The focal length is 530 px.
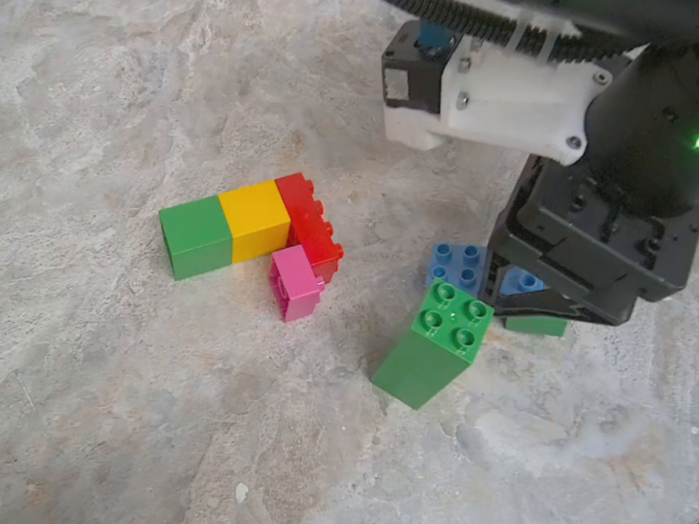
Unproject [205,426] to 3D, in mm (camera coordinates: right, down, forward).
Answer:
(-81, 86, 278)

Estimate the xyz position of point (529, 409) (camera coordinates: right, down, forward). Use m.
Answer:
(0.099, 0.080, 0.324)

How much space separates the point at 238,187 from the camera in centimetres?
35.5

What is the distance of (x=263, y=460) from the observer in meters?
0.277

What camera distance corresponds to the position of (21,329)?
11.00 inches

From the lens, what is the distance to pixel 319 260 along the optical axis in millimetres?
311

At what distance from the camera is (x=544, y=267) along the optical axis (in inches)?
10.09

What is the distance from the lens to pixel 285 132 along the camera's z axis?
0.384 metres

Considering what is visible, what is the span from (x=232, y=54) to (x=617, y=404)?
34.5 centimetres

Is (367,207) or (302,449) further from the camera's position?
(367,207)

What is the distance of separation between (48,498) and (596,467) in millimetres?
297

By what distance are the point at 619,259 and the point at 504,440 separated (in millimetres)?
121

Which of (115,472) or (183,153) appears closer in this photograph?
(115,472)

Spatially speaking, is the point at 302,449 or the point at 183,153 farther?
the point at 183,153

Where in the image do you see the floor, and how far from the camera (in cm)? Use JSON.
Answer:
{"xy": [86, 443], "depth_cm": 26.0}

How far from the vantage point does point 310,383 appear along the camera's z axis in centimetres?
30.2

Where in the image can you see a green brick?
(533, 327)

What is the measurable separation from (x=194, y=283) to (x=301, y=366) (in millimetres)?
82

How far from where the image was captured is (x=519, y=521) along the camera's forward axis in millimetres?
294
